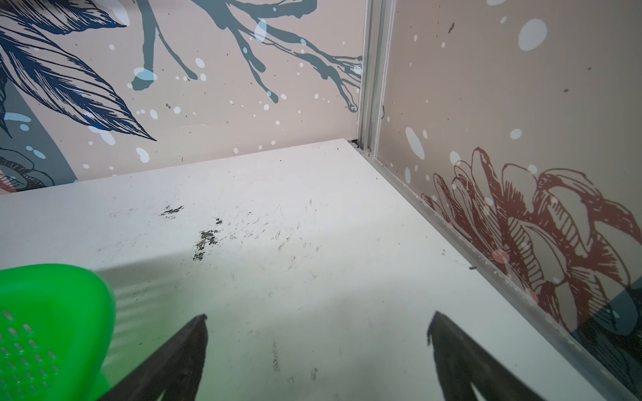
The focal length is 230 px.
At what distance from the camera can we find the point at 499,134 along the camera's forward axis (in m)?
0.25

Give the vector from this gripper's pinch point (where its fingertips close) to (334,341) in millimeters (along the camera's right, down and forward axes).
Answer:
(13, 64, 96)

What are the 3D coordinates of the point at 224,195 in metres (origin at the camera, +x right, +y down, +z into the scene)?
(-0.151, -0.002, 0.355)

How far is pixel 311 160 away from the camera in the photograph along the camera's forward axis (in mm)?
437

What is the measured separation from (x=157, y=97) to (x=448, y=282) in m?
0.51

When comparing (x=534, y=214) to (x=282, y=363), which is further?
(x=534, y=214)

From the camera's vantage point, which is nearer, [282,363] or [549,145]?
[282,363]

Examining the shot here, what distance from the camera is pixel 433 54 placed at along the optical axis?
319 mm

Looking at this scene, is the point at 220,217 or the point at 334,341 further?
the point at 220,217

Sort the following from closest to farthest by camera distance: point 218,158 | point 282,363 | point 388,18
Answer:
point 282,363
point 388,18
point 218,158

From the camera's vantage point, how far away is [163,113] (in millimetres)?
402

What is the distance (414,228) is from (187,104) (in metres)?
0.43

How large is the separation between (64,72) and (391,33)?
0.53 metres

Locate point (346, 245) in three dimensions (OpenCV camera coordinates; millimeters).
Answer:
(32, 55, 271)

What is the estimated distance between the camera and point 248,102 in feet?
1.43

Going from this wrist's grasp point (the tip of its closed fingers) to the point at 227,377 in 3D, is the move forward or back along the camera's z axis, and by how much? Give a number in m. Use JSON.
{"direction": "forward", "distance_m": 0.079}

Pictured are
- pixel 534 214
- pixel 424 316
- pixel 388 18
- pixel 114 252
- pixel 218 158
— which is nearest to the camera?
pixel 424 316

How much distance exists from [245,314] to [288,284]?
47 millimetres

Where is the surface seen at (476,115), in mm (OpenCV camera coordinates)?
(191, -94, 275)

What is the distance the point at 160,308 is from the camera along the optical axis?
21.6cm

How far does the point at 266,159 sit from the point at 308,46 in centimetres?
21.1

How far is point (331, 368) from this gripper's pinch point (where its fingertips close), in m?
0.11

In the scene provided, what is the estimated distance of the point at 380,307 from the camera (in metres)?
0.21

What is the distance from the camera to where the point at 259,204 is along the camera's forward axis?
337 millimetres

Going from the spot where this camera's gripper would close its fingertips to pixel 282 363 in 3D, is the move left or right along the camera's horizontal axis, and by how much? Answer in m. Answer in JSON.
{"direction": "left", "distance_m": 0.029}

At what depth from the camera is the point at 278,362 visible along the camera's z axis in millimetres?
179

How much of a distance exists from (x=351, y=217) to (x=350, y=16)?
1.141 feet
